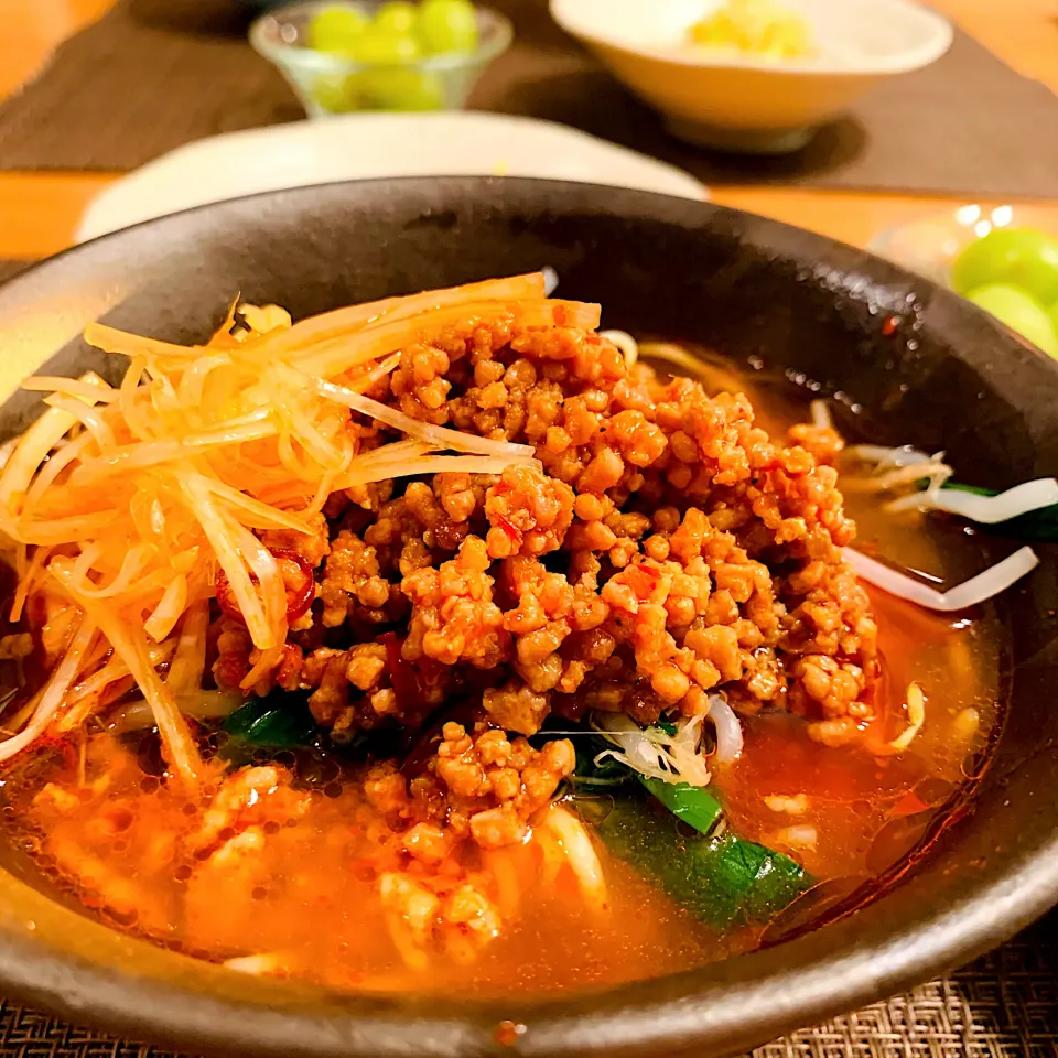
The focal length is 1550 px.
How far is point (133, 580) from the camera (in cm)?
24.6
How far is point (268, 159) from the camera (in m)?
0.423
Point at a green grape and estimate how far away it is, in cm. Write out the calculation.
Location: (400, 90)
Opposite edges: (359, 87), (443, 93)
Apparent size = √((443 − 359)² + (93 − 87)²) = 84 px
Actual size ≈ 2.6 cm
Depth = focal length × actual size / apparent size = 1550 × 2.6 / 84 = 48.0 cm
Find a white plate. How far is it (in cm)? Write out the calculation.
Location: (371, 160)
Opposite edges: (94, 200), (693, 177)
Apparent size = √((693 − 94)² + (200 − 177)²) = 599 px
Actual size ≈ 16.5 cm
Depth = focal length × actual size / apparent size = 1550 × 16.5 / 599 = 42.7 cm
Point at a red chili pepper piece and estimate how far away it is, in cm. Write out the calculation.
Location: (293, 593)
Opposite edges: (217, 598), (314, 579)
Apparent size = √((314 − 217)² + (598 − 579)²) = 99 px
Actual size ≈ 1.6 cm
Depth = focal length × actual size / apparent size = 1550 × 1.6 / 99 = 25.1 cm
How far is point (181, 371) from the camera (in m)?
0.256
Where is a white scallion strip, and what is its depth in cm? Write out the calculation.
Location: (418, 427)
Opposite edges: (290, 371), (530, 462)
Apparent size = √((530 − 290)² + (462 − 371)²) = 257 px
Actual size ≈ 4.1 cm
Depth = focal length × actual size / apparent size = 1550 × 4.1 / 257 = 24.7 cm
